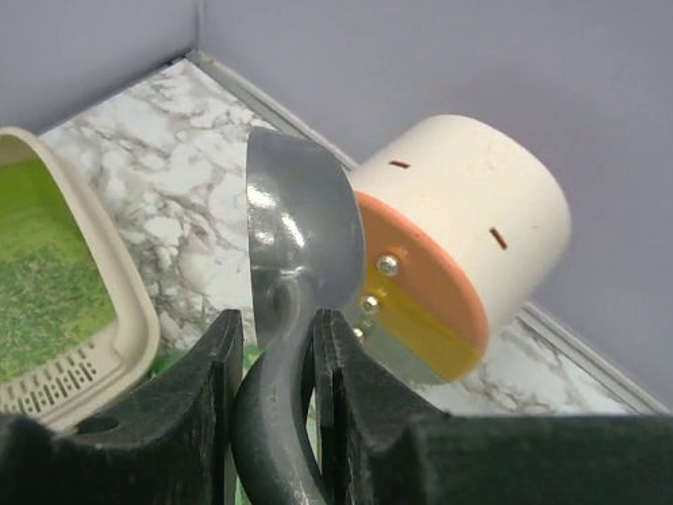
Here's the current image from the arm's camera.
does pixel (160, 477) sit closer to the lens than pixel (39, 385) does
Yes.
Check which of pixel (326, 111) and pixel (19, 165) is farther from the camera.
Pixel (326, 111).
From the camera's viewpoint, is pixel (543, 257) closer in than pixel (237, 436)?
No.
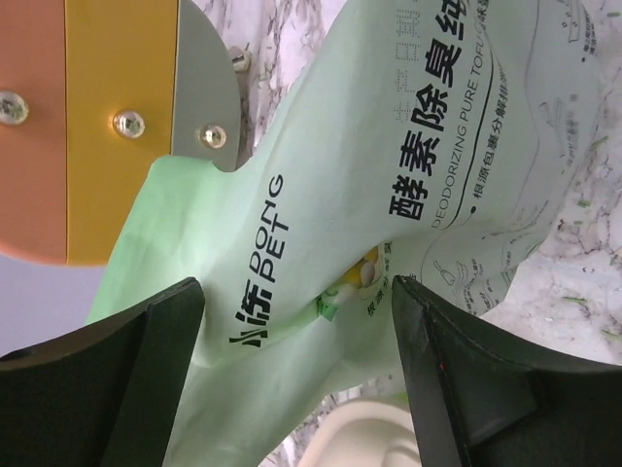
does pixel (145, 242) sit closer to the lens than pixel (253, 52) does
Yes.
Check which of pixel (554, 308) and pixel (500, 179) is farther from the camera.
Pixel (554, 308).
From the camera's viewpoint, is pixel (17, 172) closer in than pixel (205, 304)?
No.
